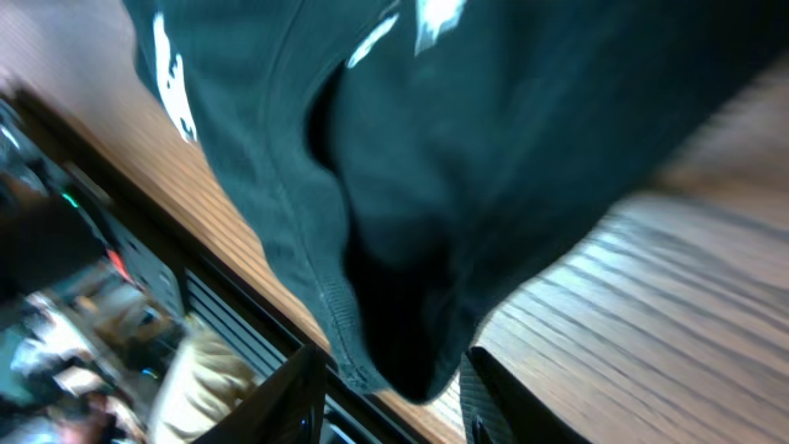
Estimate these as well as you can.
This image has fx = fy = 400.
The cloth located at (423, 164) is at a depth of 10cm.
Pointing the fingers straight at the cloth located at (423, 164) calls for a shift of 1cm to the right and 4cm up.
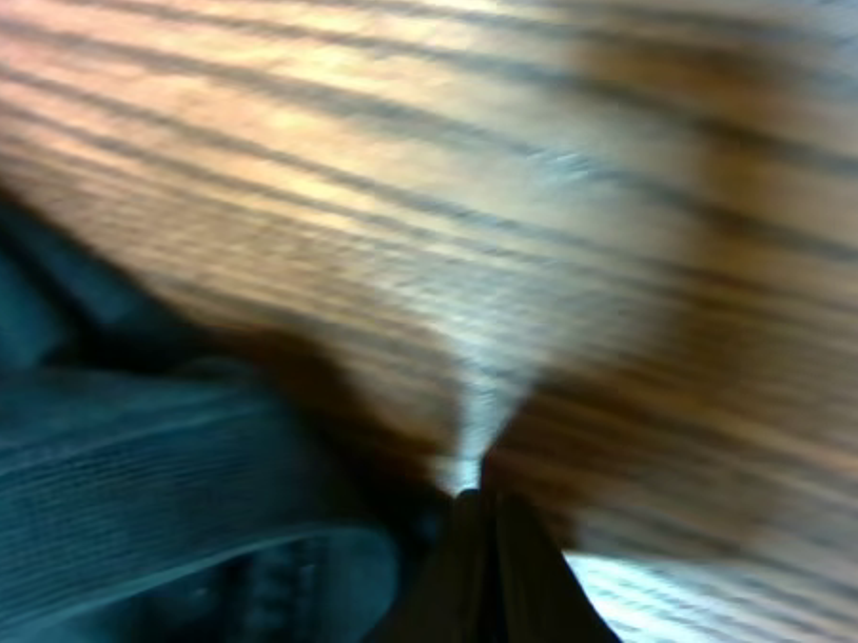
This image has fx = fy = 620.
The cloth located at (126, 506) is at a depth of 8cm.
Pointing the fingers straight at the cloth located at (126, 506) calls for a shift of 5cm to the left and 1cm up.
